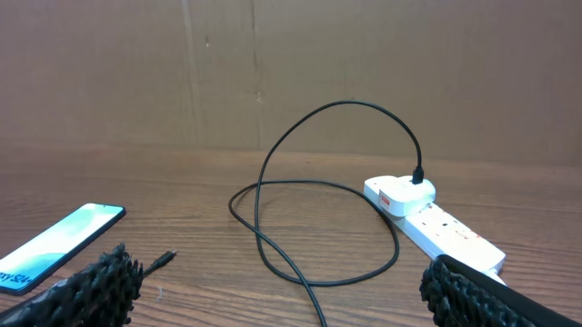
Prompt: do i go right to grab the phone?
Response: nope

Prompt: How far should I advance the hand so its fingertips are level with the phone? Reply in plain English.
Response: 0.196 meters or so.

